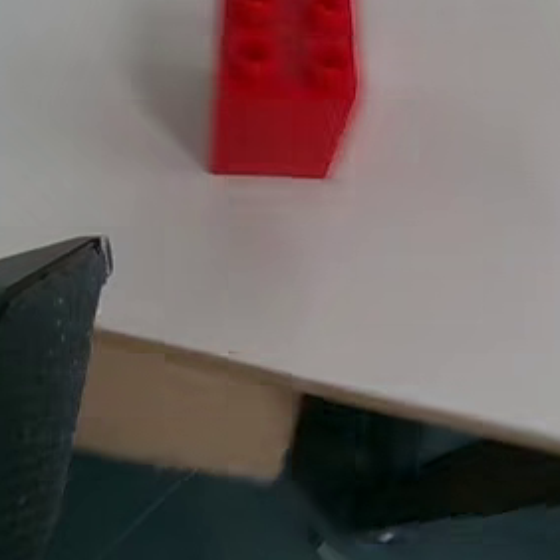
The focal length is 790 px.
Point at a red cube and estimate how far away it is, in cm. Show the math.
Pixel: (286, 84)
Endpoints: (217, 74), (355, 81)
Size in the image = √((355 − 217)² + (81 − 74)²) = 138 px
True size ≈ 2.6 cm
Depth = focal length × true size ÷ size in the image = 790 × 2.6 ÷ 138 = 14.9 cm
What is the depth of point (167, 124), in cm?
17.1
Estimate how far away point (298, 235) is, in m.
0.17
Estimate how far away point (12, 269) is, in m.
0.08
